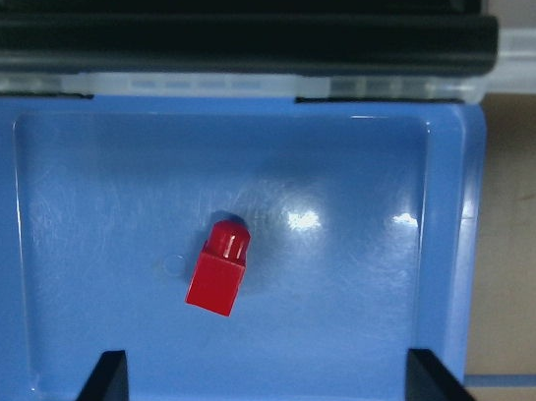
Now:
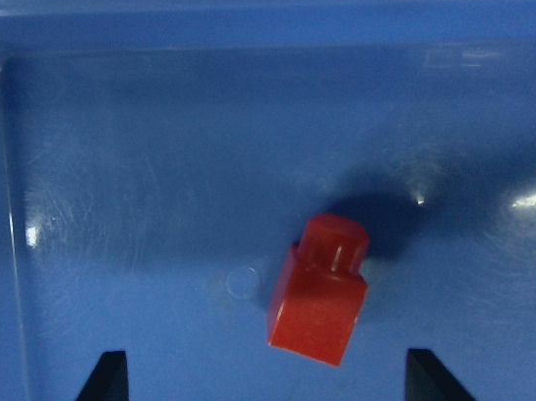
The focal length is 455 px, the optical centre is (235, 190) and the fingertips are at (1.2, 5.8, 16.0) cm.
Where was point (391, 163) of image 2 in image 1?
[269, 189]
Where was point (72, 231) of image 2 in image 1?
[60, 229]
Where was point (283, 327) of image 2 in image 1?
[194, 291]
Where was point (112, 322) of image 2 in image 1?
[86, 292]
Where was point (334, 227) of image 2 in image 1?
[229, 228]
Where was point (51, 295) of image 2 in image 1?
[45, 272]
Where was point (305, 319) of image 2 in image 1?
[207, 286]
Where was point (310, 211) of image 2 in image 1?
[217, 219]
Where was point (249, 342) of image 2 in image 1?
[177, 305]
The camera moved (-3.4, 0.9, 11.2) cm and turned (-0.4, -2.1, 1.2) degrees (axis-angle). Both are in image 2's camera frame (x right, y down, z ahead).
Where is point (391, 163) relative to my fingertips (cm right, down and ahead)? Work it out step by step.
In image 1: (269, 189)
Lens distortion: small
With the camera's turn undone = (269, 189) rotated by (0.4, 2.1, -1.2) degrees = (286, 185)
Parallax in x = 286 − 391 = -105 px
Pixels from centre = 286 − 235 = 51 px
Depth = (focal length × move right − pixels from centre × move ahead) / parallax = (455 × (-3.4) − 51 × 11.2) / (-105) = (-1547 − 571.2) / (-105) = -2118.2 / (-105) = 20.2 cm
Right of the camera = (x − centre x) × depth / focal length = (391 − 235) × 20.2 / 455 = 6.9 cm
Down from the camera = (y − centre y) × depth / focal length = (163 − 190) × 20.2 / 455 = -1.2 cm
From the fingertips = (right, down, depth) − fingertips = (6.9, -1.2, 20.2) − (1.2, 5.8, 16.0) = (5.7, -7.0, 4.2) cm
Between the fingers? no
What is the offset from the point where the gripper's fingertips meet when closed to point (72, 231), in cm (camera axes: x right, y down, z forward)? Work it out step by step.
In image 1: (60, 229)
Lens distortion: small
With the camera's turn undone = (60, 229) rotated by (0.4, 2.1, -1.2) degrees = (80, 229)
Parallax in x = 80 − 72 = 8 px, too small to triangulate
Depth by eye ≈ 21.9 cm
Right of the camera = (x − centre x) × depth / focal length = (72 − 235) × 21.9 / 455 = -7.8 cm
Down from the camera = (y − centre y) × depth / focal length = (231 − 190) × 21.9 / 455 = 2.0 cm
From the fingertips = (right, down, depth) − fingertips = (-7.8, 2.0, 21.9) − (1.2, 5.8, 16.0) = (-9.0, -3.8, 5.9) cm
Between the fingers? no
